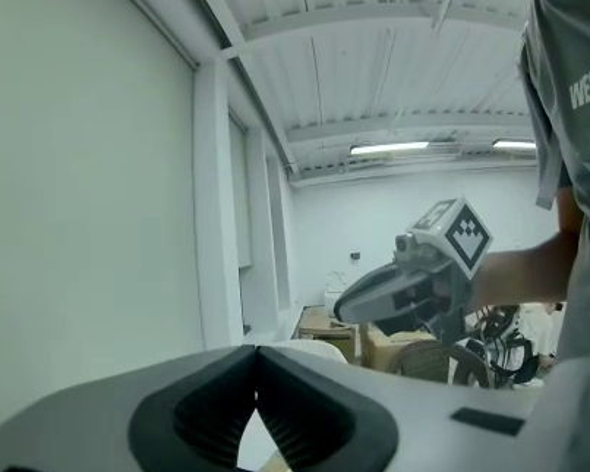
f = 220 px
What distance is point (271, 134) from the camera at (cm)? Number only.
254.1

Would you say point (353, 317) sits under 10 centimetres away from the camera? (Y/N)
N

Work out how far point (346, 74) is from the camera's viewpoint. (Unit: cm) Number only.
184.5

Which lies at the greater depth: point (214, 104) or point (152, 283)?
point (214, 104)

How far is point (388, 161) from me, looking through this camera (cm)? Number only.
372.6

Say the depth of point (150, 194). (Unit: cm) Number only.
76.9

Kindly provide the distance between point (271, 134) and point (150, 194). (Unit: cm) Number only.
208.8

